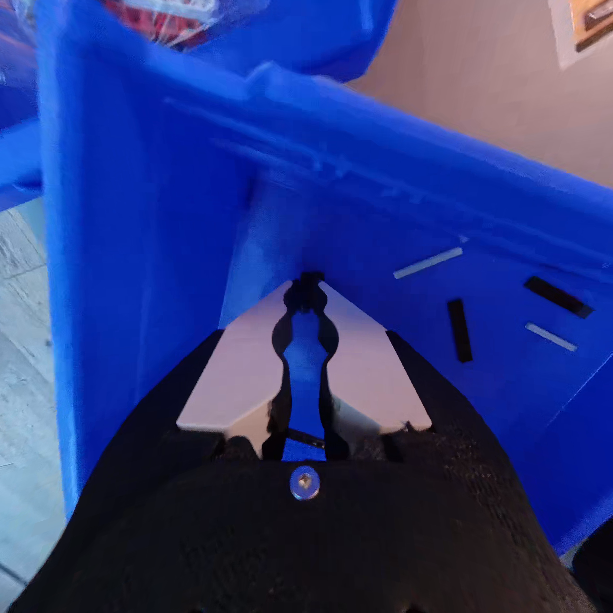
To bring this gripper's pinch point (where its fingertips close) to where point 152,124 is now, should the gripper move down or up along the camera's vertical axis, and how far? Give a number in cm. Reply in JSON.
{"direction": "up", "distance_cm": 2.9}

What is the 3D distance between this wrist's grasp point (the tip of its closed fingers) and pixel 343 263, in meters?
0.025

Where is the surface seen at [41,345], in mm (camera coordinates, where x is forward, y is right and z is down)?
(970, -1001, 149)

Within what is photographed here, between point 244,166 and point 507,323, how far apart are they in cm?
18.3

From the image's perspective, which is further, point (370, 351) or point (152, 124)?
point (370, 351)

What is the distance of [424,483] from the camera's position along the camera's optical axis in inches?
1.98

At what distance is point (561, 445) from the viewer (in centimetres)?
18.8

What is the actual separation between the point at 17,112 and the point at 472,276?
0.742ft

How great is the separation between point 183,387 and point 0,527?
8.123 feet

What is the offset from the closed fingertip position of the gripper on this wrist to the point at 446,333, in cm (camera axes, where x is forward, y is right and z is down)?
(1.8, 9.3, 3.2)

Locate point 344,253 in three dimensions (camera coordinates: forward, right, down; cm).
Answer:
(15.2, 2.2, -3.1)

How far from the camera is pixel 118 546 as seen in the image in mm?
42

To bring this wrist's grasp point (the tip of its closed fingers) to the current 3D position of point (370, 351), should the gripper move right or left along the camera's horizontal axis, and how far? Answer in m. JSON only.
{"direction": "right", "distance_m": 0.021}

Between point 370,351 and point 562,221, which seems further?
point 370,351

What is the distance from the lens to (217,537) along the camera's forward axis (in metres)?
0.043

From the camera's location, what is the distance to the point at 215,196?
10.7 cm

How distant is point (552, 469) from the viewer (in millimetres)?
189

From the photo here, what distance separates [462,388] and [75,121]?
9.04 inches

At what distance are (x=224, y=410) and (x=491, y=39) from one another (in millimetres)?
189

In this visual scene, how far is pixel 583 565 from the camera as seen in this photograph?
0.266 m

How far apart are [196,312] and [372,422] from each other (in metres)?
0.101

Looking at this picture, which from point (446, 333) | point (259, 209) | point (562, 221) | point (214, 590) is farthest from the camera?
point (446, 333)

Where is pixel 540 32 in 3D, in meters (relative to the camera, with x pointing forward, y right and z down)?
(0.116, 0.105, -0.123)

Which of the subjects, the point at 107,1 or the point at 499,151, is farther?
the point at 107,1

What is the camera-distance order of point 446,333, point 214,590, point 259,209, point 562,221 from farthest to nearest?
1. point 446,333
2. point 259,209
3. point 562,221
4. point 214,590

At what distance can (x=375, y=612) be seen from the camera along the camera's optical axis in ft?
0.120

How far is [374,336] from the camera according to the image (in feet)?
0.305
